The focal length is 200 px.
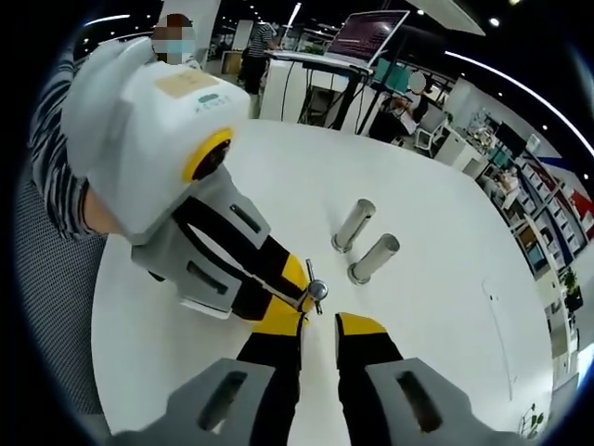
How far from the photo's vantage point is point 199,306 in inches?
3.39

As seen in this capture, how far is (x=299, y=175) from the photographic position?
28.6 centimetres

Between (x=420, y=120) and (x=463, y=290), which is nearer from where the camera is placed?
(x=463, y=290)

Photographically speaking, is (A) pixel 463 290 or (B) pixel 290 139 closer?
(A) pixel 463 290

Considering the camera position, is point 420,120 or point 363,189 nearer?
point 363,189

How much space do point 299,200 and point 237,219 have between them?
0.452ft

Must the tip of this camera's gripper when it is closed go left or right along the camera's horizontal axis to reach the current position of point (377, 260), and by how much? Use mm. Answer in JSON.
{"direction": "right", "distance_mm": 57}

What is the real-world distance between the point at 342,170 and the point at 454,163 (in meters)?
3.37

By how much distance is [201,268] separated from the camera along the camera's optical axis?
93 millimetres

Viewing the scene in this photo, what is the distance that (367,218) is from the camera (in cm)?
17.8

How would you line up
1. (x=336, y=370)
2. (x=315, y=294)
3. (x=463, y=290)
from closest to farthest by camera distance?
(x=315, y=294) < (x=336, y=370) < (x=463, y=290)

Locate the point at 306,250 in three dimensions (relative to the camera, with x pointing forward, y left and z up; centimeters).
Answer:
(20.7, 0.2, -2.4)

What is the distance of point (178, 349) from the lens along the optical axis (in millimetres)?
110

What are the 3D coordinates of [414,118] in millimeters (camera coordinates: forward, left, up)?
(1767, -1216, 1258)

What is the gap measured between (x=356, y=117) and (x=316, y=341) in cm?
213.5

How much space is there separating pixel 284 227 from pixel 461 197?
562mm

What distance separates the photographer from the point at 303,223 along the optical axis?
0.23 meters

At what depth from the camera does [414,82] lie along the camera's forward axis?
4.680ft

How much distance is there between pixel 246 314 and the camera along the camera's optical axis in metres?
0.10

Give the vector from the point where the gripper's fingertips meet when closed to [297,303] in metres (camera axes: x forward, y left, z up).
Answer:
(0.007, 0.012, 0.008)

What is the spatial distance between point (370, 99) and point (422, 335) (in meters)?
2.14

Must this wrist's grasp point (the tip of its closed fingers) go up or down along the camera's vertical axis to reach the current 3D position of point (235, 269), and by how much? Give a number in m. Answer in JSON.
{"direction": "up", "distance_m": 0.037}

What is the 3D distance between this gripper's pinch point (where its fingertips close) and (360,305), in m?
0.08

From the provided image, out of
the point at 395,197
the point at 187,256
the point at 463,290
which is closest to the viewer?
the point at 187,256

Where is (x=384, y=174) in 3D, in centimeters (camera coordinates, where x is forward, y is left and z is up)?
(36.9, -15.4, 10.9)

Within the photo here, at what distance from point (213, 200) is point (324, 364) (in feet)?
0.50

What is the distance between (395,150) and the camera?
492 mm
